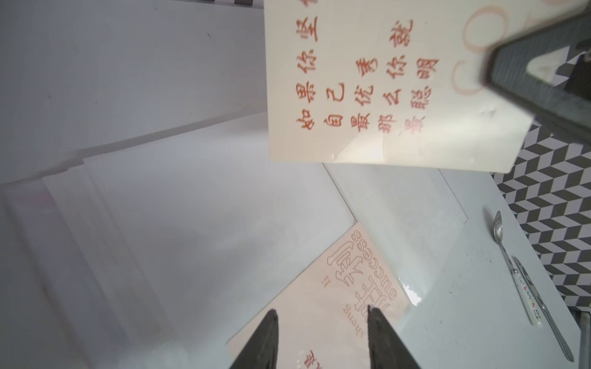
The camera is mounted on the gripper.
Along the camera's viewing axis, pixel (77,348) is 4.7 inches out.
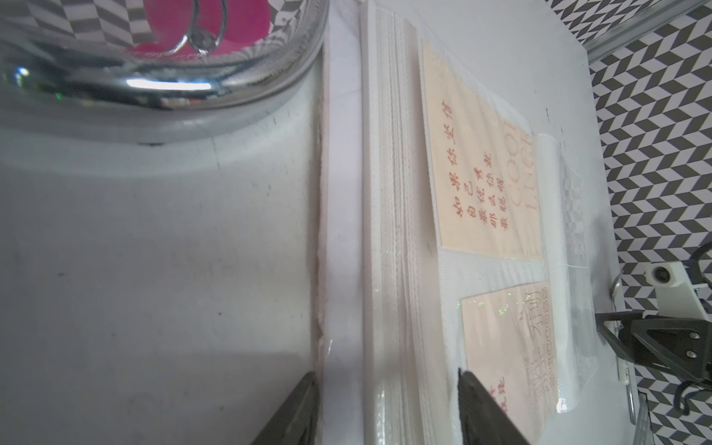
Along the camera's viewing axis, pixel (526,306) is 7.9 inches out.
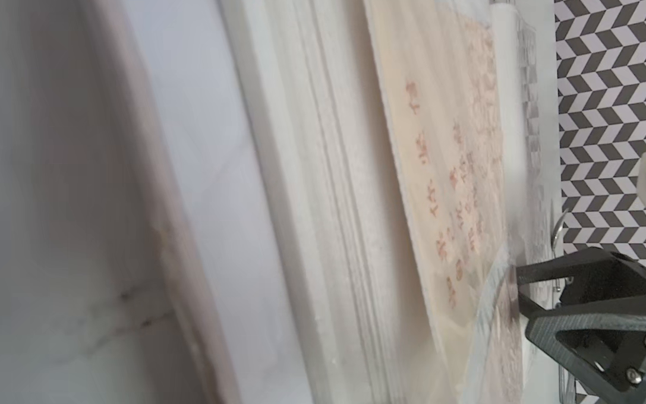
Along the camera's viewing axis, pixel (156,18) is 2.5 inches out.
